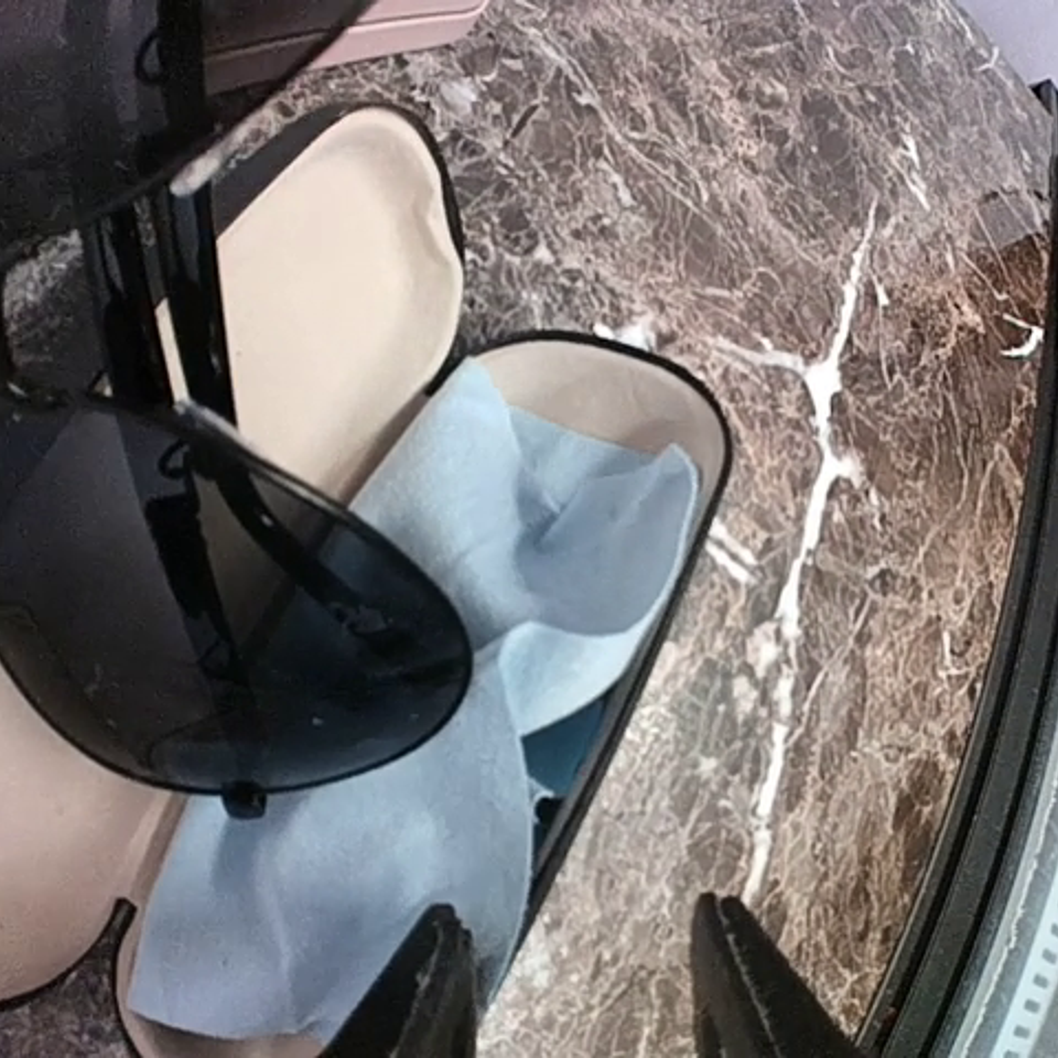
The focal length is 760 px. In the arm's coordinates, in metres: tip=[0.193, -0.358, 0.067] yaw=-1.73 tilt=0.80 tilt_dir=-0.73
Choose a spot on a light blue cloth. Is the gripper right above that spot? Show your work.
Light blue cloth: pixel (549, 530)
Where the gripper would land: (448, 861)
Gap right in the picture ≈ 0.009 m
Gap up in the picture ≈ 0.062 m
Picture right, in the arm's axes = (cos(yaw), sin(yaw)) = (cos(-1.73), sin(-1.73)) = (-0.159, -0.987)
Picture up, in the arm's axes = (-sin(yaw), cos(yaw)) = (0.987, -0.159)
Move = gap right × picture right + gap up × picture up = 0.009 × (-0.159, -0.987) + 0.062 × (0.987, -0.159) = (0.060, -0.019) m
Target = tip + move = (0.193, -0.358) + (0.060, -0.019) = (0.253, -0.377) m
Distance to move = √(0.060² + (-0.019)²) = 0.063 m
Lined up (within 0.02 m)? 0.063 ≥ 0.02, so no
